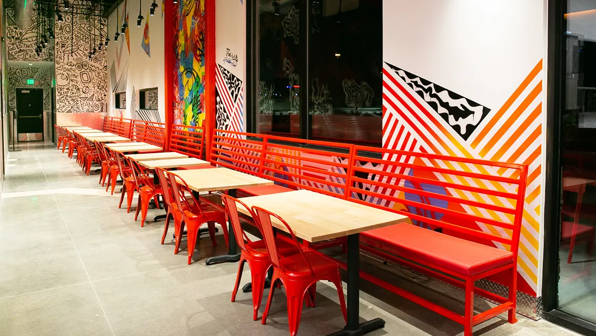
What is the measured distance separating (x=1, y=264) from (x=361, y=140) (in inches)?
158

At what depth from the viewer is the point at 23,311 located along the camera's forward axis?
3610mm

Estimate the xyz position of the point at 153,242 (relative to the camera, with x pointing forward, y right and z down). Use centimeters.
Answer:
(538, -164, 85)

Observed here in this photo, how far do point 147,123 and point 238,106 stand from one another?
517 cm

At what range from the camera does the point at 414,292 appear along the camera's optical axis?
12.9 ft

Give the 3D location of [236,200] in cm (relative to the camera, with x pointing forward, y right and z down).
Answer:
(339, -44, 23)

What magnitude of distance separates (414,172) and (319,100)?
2.34 meters

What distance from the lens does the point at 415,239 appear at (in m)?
3.55

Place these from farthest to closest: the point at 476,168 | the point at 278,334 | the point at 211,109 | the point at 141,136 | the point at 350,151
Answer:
the point at 141,136 → the point at 211,109 → the point at 350,151 → the point at 476,168 → the point at 278,334

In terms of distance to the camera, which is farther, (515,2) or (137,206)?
(137,206)

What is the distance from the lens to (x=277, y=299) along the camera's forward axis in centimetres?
380

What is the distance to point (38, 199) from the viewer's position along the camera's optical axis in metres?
7.98

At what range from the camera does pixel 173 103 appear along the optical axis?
1146 cm

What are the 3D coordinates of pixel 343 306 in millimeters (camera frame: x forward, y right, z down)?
(3329, 320, 975)

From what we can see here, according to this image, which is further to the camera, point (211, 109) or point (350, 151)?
point (211, 109)

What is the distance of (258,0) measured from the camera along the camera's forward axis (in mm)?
7760

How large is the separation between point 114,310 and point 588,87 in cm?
382

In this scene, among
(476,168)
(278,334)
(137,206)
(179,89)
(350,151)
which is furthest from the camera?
(179,89)

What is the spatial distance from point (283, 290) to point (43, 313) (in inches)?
72.3

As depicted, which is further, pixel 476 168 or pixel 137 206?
pixel 137 206

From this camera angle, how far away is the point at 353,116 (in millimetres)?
5730

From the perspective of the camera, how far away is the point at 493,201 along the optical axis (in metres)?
3.70

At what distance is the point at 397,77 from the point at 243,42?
153 inches
